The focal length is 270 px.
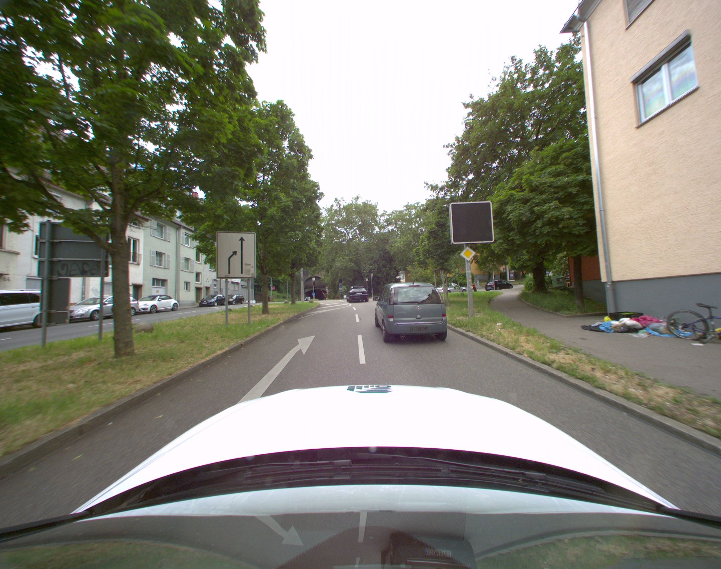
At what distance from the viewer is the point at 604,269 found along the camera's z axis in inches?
323

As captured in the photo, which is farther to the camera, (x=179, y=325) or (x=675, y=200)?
(x=179, y=325)

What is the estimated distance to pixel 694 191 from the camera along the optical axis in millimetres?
5919

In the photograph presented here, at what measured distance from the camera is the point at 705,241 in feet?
18.9

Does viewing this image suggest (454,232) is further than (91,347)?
Yes

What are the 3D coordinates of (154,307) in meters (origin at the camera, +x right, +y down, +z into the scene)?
(-17.00, 1.94, 21.70)

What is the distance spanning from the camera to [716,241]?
557 cm

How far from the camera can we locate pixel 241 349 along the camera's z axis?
21.7 feet

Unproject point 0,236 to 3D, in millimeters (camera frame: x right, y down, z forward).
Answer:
(-20645, -2622, 15246)

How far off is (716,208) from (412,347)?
22.5ft

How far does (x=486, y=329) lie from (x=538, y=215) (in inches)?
211

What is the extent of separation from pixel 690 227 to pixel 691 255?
2.01 ft

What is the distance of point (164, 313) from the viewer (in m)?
21.6

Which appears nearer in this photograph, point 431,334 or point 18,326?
point 431,334

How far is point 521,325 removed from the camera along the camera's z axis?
8.56 metres

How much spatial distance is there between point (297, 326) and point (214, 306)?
25.4 metres

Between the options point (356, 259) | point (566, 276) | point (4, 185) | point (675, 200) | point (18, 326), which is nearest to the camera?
point (4, 185)

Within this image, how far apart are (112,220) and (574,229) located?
13038mm

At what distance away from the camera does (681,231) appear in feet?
20.3

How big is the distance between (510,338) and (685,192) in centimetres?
507

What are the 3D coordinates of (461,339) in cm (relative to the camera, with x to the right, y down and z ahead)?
(258, 150, 722)

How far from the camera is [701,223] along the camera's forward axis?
5815mm

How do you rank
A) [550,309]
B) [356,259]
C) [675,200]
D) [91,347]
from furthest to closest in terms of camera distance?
[356,259] → [550,309] → [91,347] → [675,200]
